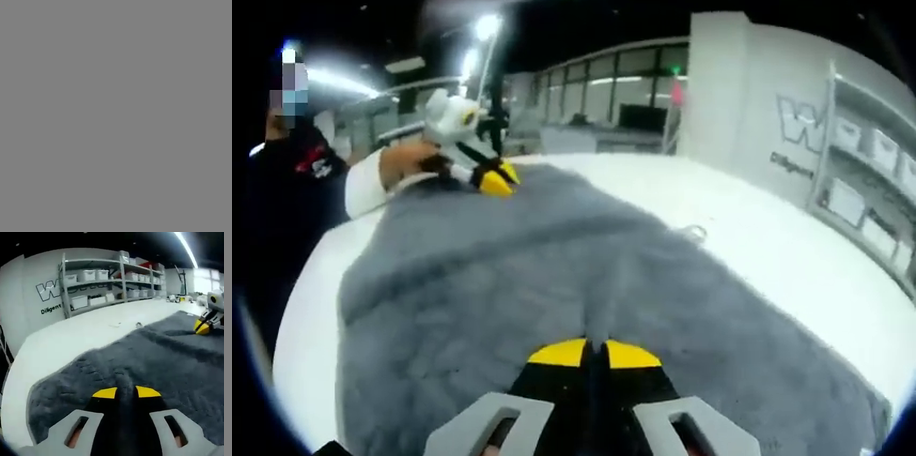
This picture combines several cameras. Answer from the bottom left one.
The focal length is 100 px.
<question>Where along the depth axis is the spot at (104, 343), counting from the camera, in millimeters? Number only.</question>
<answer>263</answer>
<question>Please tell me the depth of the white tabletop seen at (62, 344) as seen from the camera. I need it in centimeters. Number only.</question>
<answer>31.1</answer>
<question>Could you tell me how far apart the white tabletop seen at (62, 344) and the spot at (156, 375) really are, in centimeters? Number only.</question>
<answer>29.8</answer>
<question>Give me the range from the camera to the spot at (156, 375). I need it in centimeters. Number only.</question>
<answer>13.3</answer>
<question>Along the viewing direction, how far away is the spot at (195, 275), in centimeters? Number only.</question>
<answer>295.6</answer>
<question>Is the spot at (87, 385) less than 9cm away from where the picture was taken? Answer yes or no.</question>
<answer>no</answer>
